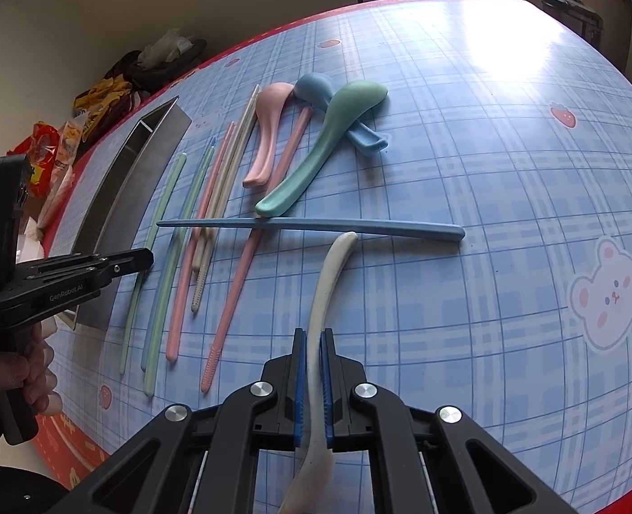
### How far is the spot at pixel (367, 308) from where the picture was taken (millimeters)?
134 mm

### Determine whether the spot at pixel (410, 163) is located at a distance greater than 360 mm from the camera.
no

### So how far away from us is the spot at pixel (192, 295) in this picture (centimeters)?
17.9 cm

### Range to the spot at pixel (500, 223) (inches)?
4.9 in

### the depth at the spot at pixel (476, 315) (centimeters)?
11.2 cm

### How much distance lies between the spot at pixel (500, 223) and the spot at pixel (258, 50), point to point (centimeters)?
41.7 cm

